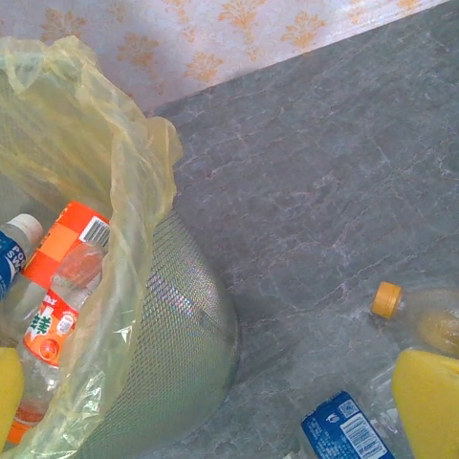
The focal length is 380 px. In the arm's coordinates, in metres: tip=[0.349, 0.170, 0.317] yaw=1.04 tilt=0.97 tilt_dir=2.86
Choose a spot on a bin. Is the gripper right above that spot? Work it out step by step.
Bin: at (18, 128)
Spot straight below the gripper: (314, 402)
Gap right in the image ≈ -0.167 m
Gap up in the image ≈ 0.176 m
Image right, in the arm's axes = (cos(yaw), sin(yaw)) = (cos(1.04), sin(1.04)) = (0.506, 0.862)
Image up, in the arm's axes = (-sin(yaw), cos(yaw)) = (-0.862, 0.506)
Move = gap right · image right + gap up · image up = -0.167 · (0.506, 0.862) + 0.176 · (-0.862, 0.506) = (-0.236, -0.055) m
Target = tip + move = (0.349, 0.170) + (-0.236, -0.055) = (0.113, 0.115) m
Length of the move = √((-0.236)² + (-0.055)²) = 0.242 m
Lined up (within 0.02 m)? 0.242 ≥ 0.02, so no
